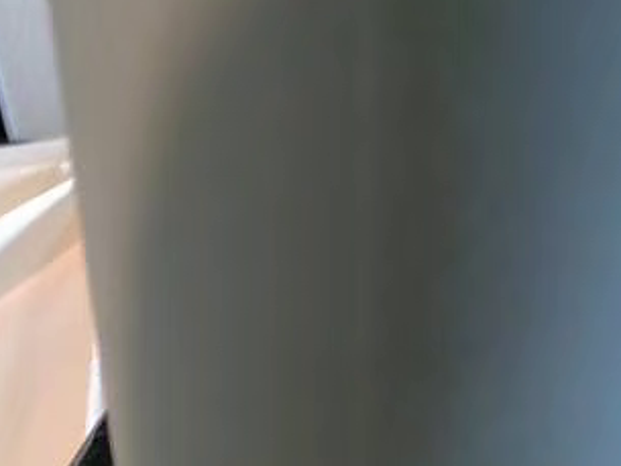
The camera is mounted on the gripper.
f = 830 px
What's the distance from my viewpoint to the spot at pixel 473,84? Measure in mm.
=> 45 millimeters.
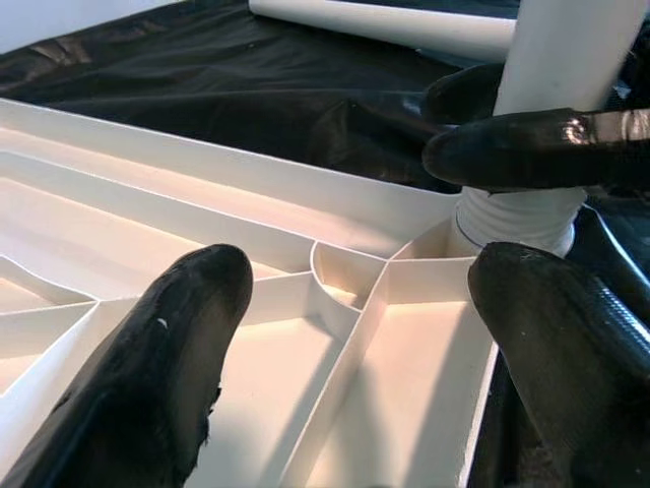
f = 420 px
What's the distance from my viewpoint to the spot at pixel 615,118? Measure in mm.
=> 124 millimeters.
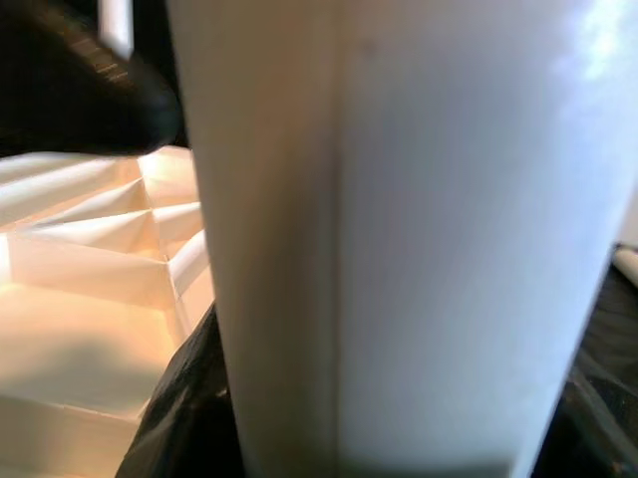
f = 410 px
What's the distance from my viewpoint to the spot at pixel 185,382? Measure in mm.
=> 61 millimeters.
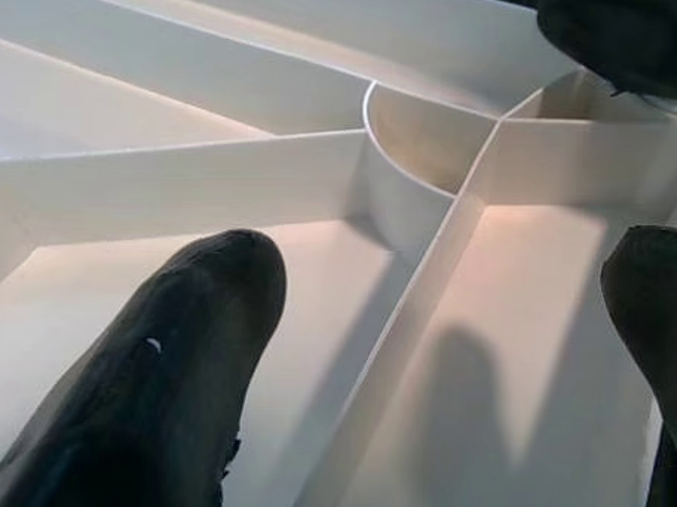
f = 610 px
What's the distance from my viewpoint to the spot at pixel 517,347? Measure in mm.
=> 140 millimeters.
